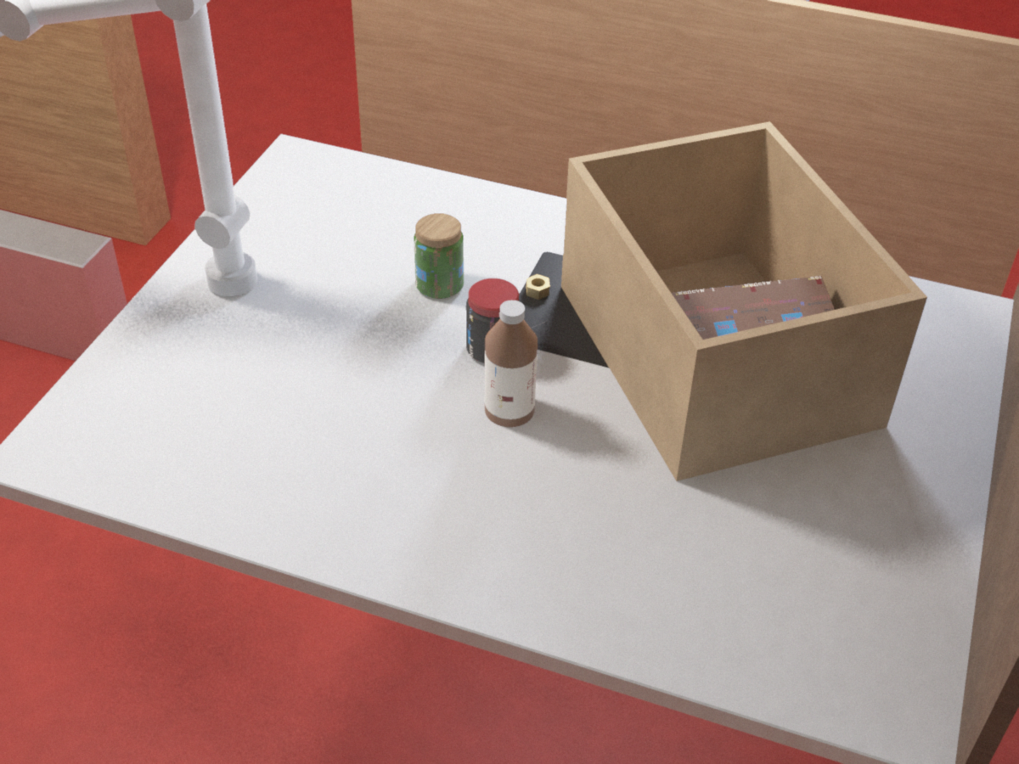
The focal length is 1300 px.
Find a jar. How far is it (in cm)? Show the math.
Position in the image: (438, 255)
Edge pixels: (438, 213), (438, 298)
Apparent span = 298 - 213 = 85 px
Actual span: about 12.0 cm
Distance from the camera = focal length * actual span / apparent span = 1300 * 12.0 / 85 = 183.5 cm
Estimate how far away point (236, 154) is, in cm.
379.4
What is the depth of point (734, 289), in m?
1.689
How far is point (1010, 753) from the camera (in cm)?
241.5
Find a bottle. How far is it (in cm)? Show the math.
Position in the image: (510, 367)
Edge pixels: (485, 363), (536, 363)
Apparent span = 536 - 485 = 51 px
Actual span: about 6.3 cm
Distance from the camera = focal length * actual span / apparent span = 1300 * 6.3 / 51 = 160.6 cm
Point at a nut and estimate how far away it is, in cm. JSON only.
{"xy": [537, 287], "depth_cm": 185.8}
